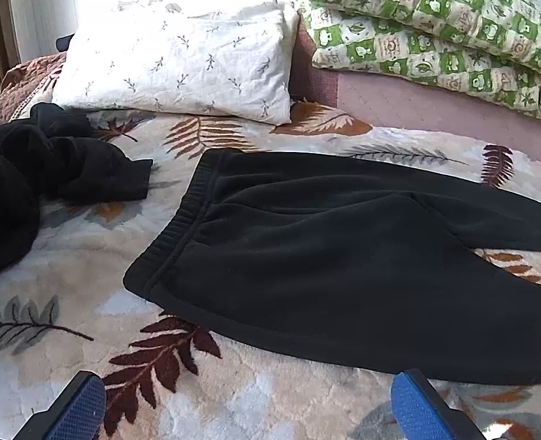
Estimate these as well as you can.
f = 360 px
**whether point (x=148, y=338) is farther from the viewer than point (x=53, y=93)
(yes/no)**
No.

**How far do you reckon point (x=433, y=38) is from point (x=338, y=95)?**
Approx. 19.8 cm.

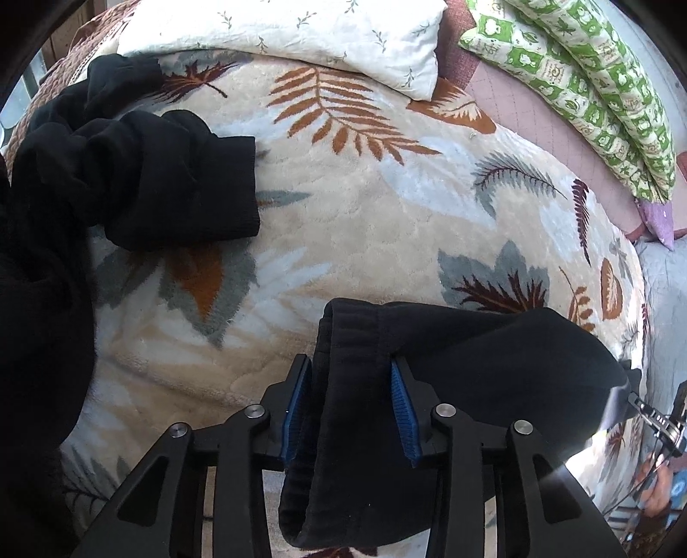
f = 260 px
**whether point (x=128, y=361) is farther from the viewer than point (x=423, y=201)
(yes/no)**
No.

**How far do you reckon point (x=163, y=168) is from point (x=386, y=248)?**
Approx. 14.5 cm.

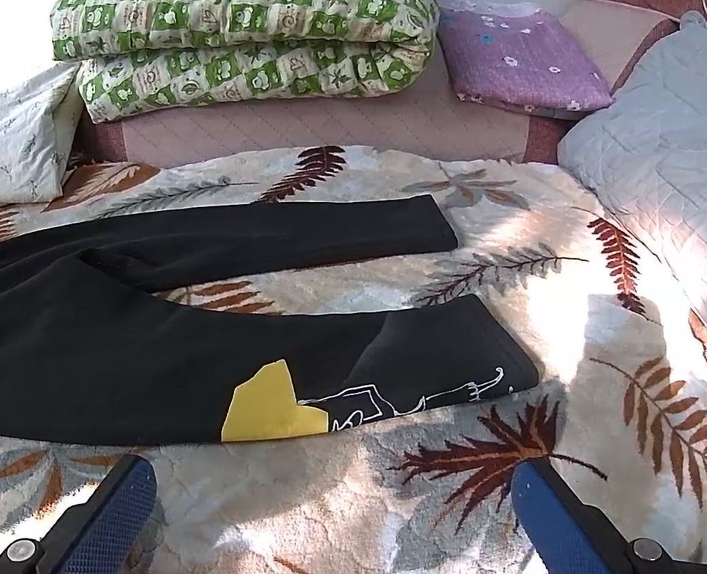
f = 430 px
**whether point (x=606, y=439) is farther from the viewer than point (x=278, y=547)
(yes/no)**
Yes.

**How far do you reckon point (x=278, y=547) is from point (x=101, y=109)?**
Approx. 59.2 cm.

